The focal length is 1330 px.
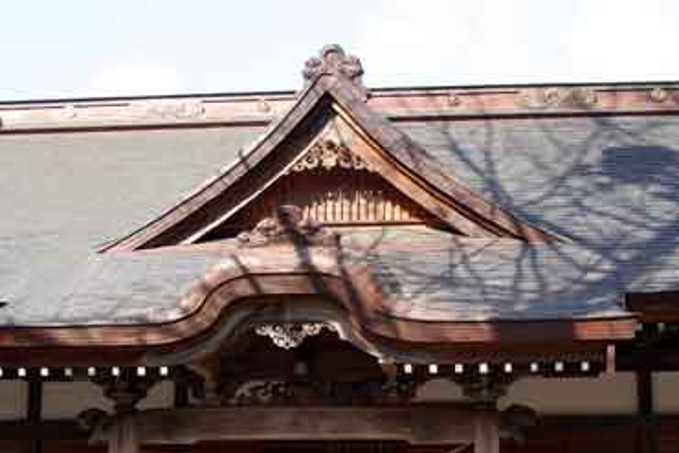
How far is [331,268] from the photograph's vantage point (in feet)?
36.6

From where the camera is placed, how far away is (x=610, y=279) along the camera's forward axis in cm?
1227

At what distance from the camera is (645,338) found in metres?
12.9

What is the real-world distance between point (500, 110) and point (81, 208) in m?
5.69

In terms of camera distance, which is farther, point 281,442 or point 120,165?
point 120,165

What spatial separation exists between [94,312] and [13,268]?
3.36 m

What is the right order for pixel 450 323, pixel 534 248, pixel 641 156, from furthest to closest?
pixel 641 156, pixel 534 248, pixel 450 323

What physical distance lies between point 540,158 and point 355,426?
6.38m

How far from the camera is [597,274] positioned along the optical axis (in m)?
12.5

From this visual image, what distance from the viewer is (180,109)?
61.9 ft

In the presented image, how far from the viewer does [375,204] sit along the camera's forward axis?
14.2 m

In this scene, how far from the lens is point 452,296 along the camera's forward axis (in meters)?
11.7

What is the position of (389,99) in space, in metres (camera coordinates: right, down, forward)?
(0.69, -1.73, 18.36)

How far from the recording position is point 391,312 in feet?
36.2

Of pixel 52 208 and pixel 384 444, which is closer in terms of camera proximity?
pixel 384 444

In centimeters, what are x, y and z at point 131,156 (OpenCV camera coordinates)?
(-283, -94, 1825)

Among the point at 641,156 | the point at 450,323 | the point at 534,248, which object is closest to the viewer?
the point at 450,323

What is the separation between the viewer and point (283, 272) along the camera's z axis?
11.2 m

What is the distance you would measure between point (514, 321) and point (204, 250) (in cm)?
420

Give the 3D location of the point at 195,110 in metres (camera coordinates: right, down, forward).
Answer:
(-2.01, -1.61, 18.81)

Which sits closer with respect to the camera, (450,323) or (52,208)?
(450,323)

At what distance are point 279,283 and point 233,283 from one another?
1.27 feet

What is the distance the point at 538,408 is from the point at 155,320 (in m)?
4.26
